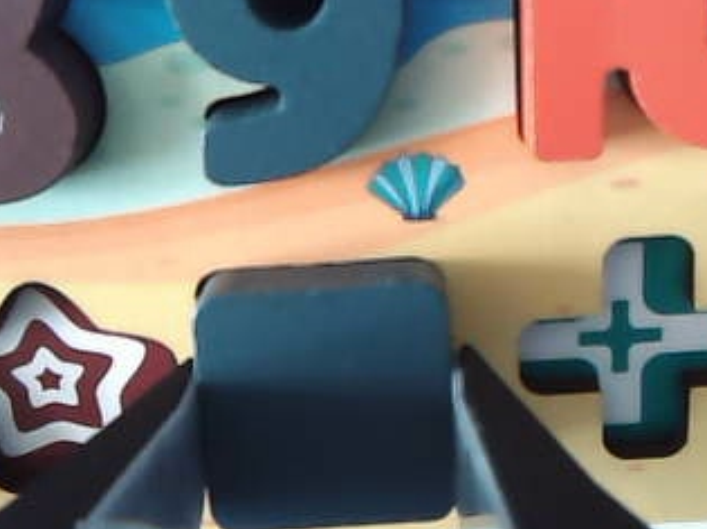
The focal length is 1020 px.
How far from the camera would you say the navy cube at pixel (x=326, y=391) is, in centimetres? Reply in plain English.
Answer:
12.1 cm, roughly.
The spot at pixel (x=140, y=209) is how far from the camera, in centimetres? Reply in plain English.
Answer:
Estimated at 14.6 cm.
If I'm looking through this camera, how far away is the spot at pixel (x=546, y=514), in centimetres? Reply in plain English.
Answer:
Close to 7.9 cm.
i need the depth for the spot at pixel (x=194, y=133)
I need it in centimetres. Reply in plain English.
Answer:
Close to 14.1 cm.
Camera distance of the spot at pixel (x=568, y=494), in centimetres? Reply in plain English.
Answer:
I'd say 8.2 cm.
